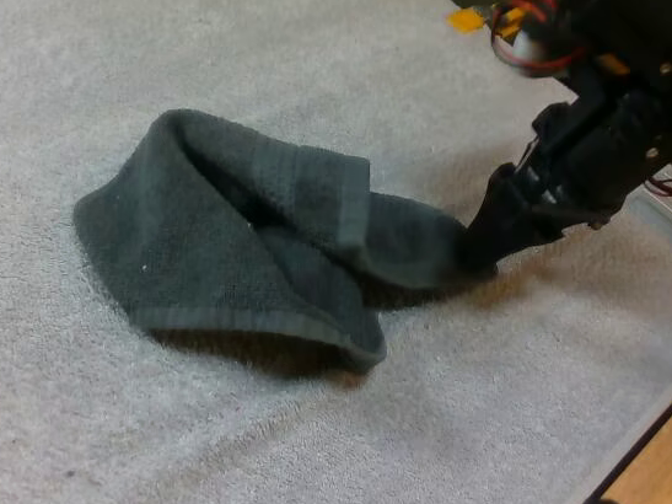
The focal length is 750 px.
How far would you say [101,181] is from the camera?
19.02 inches

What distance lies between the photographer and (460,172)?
583mm

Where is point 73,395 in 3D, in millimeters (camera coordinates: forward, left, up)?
(388, 135, -74)

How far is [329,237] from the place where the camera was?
44.5 cm

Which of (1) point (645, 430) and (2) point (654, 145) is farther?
(1) point (645, 430)

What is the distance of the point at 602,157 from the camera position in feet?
1.20

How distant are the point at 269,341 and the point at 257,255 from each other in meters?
0.06

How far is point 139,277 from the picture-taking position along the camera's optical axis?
42.6 centimetres

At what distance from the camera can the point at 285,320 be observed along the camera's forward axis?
15.80 inches

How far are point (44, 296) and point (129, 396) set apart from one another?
3.05 inches

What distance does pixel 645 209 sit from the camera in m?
0.62

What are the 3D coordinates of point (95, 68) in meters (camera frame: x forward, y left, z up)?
(0.548, 0.172, 0.131)

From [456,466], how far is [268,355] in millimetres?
124

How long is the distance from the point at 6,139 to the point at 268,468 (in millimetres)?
271

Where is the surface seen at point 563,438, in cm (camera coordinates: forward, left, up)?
(45.0, -13.8, -11.3)

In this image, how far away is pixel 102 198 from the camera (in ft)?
1.51

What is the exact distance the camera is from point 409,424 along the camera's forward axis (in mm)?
428

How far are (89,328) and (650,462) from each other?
34.3 centimetres

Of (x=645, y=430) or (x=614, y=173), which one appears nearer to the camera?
(x=614, y=173)

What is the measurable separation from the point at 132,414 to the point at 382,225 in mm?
180
